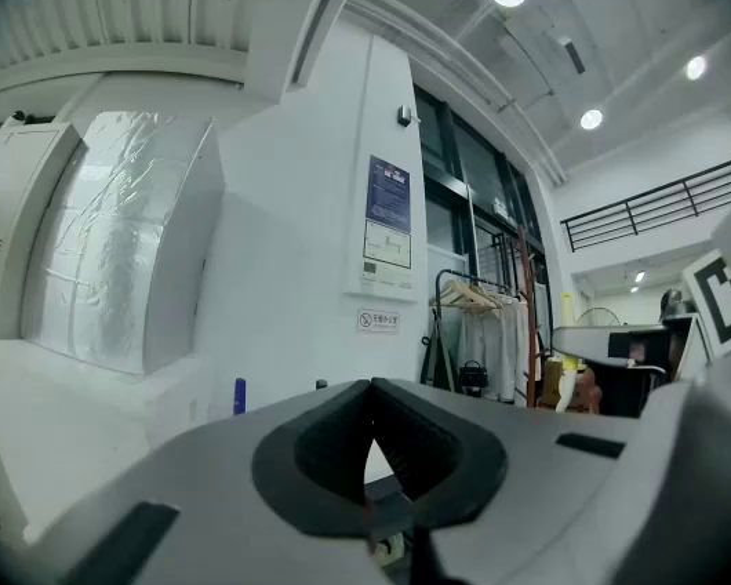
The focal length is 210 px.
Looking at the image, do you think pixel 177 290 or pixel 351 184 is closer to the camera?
pixel 177 290

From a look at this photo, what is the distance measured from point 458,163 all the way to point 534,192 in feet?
10.07

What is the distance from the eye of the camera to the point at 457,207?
220.0cm

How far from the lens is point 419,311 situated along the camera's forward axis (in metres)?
1.17

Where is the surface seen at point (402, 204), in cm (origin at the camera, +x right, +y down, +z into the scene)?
(22.3, -53.0, 117.8)

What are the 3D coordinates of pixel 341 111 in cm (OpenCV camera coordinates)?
(-16.7, -122.5, 110.2)

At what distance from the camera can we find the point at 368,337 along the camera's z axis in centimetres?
101.4

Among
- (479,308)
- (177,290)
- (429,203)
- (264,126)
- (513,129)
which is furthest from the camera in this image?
(513,129)

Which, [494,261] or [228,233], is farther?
[494,261]

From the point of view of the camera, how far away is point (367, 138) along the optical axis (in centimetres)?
113.9

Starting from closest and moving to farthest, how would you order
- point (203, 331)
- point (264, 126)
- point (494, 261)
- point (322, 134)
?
point (203, 331), point (264, 126), point (322, 134), point (494, 261)

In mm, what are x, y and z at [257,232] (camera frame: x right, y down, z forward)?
(-465, -251, 806)

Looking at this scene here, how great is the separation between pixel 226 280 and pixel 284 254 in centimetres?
26.3

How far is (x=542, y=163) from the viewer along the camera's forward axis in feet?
11.46

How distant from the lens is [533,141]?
9.826 ft

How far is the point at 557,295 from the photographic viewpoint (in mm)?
3180

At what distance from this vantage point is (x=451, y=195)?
2.02m

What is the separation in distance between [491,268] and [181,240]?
2873 millimetres

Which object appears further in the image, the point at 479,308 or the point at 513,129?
the point at 513,129

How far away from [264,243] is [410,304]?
81.5 cm

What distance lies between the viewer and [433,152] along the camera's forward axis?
225.4cm

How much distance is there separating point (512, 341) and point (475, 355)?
0.30 meters

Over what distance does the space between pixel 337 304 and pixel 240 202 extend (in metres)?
0.64
